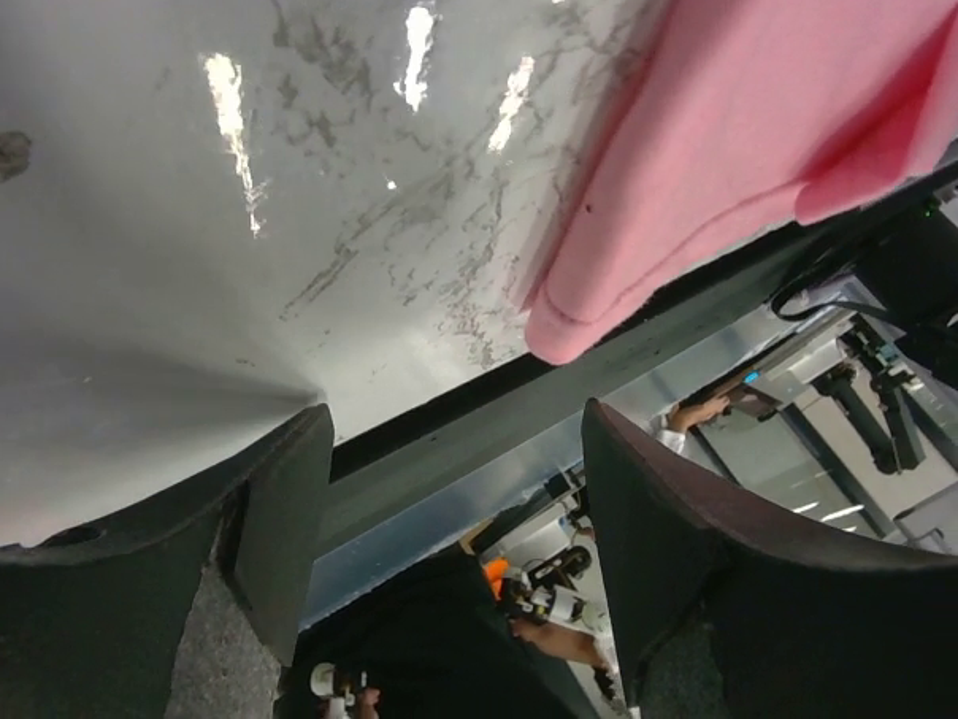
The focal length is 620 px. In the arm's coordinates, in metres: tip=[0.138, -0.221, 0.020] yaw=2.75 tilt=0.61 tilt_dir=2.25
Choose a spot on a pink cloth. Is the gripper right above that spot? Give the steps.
Pink cloth: at (797, 92)
Spot straight below the gripper: (409, 350)
Offset right in the picture ≈ 0.100 m
Offset up in the picture ≈ 0.039 m
Picture right, in the arm's axes = (cos(yaw), sin(yaw)) = (cos(2.75), sin(2.75)) = (-0.924, 0.382)
Picture up, in the arm's axes = (-sin(yaw), cos(yaw)) = (-0.382, -0.924)
Move = offset right × picture right + offset up × picture up = 0.100 × (-0.924, 0.382) + 0.039 × (-0.382, -0.924) = (-0.107, 0.002) m
Goal = tip + move = (0.138, -0.221) + (-0.107, 0.002) = (0.031, -0.219) m
Distance to move = √((-0.107)² + 0.002²) = 0.107 m
Lined up (within 0.02 m)? 0.107 ≥ 0.02, so no
